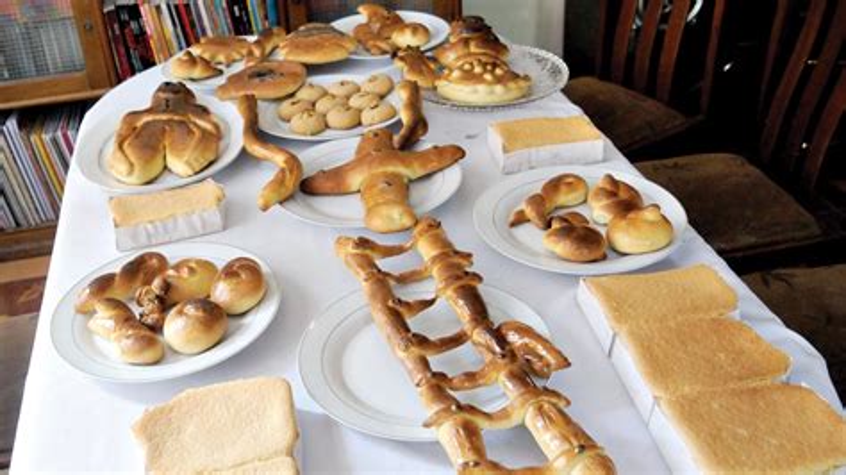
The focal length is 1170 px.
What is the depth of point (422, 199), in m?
1.614
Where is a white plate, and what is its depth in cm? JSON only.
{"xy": [389, 386], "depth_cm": 129.9}
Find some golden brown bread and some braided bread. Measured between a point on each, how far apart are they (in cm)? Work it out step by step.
Golden brown bread: at (382, 177), depth ~ 159.0 cm
Braided bread: at (270, 154), depth ~ 167.7 cm
Difference across the image ~ 16.8 cm
Depth difference = 167.7 - 159.0 = 8.7 cm
Distance = sqrt(difference across the image**2 + depth difference**2) = sqrt(16.8**2 + 8.7**2) = 18.9 cm
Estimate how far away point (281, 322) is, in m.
1.414
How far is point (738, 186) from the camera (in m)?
2.141
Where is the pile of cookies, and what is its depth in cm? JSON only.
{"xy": [338, 106], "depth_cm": 183.5}
